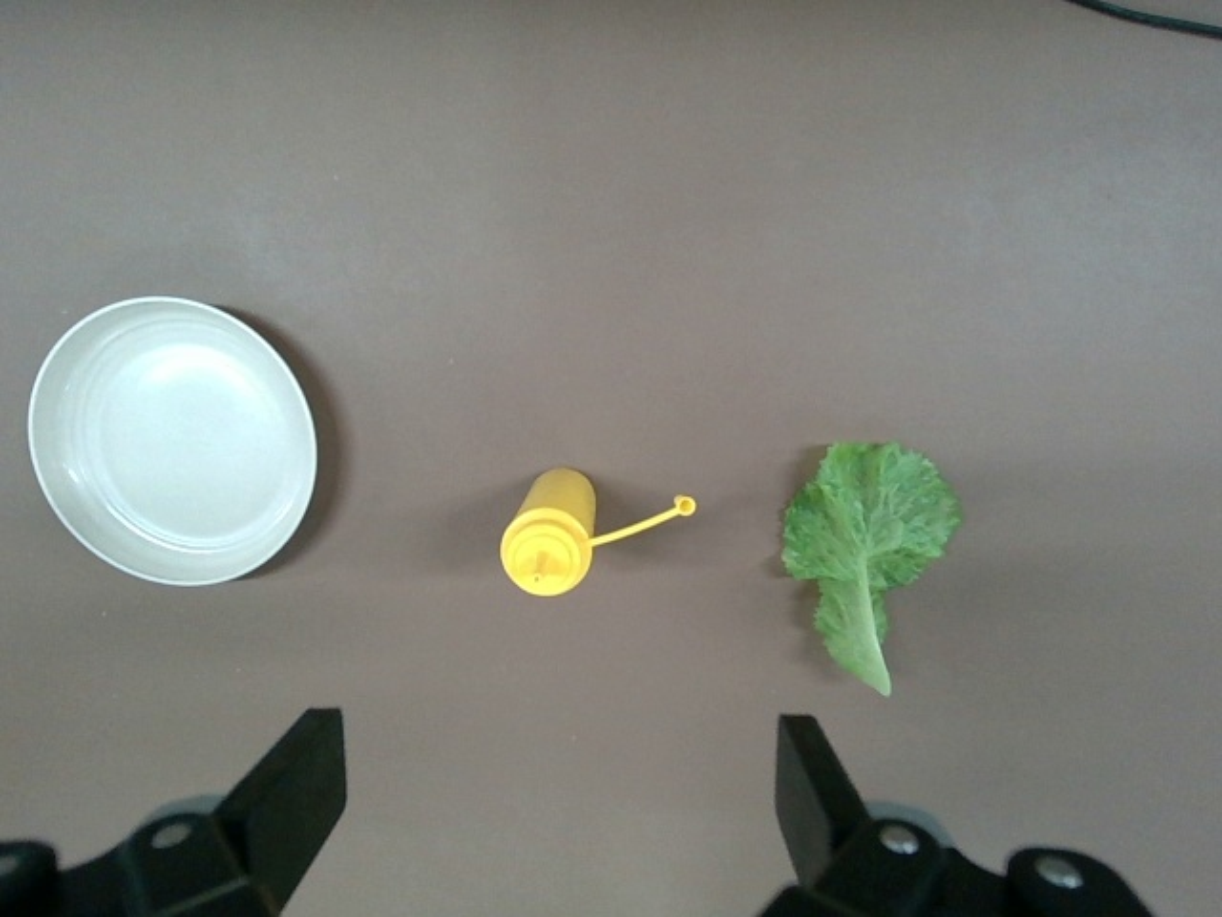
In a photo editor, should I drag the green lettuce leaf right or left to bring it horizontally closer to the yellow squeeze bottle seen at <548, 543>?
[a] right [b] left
[b] left
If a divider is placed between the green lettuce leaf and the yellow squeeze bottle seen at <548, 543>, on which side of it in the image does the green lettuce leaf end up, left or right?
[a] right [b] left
[a] right
